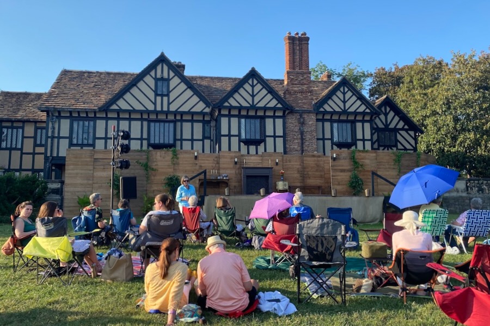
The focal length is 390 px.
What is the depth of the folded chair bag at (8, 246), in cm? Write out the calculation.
Opposite edges: (10, 236), (10, 255)
Actual span: about 27.6 cm
Span in pixels = 255 - 236 = 19 px
Depth = focal length * actual span / span in pixels = 390 * 27.6 / 19 = 566.5 cm
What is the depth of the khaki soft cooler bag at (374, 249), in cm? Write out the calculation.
Opposite edges: (361, 249), (387, 249)
Actual span: about 32.7 cm
Span in pixels = 387 - 361 = 26 px
Depth = focal length * actual span / span in pixels = 390 * 32.7 / 26 = 490.5 cm
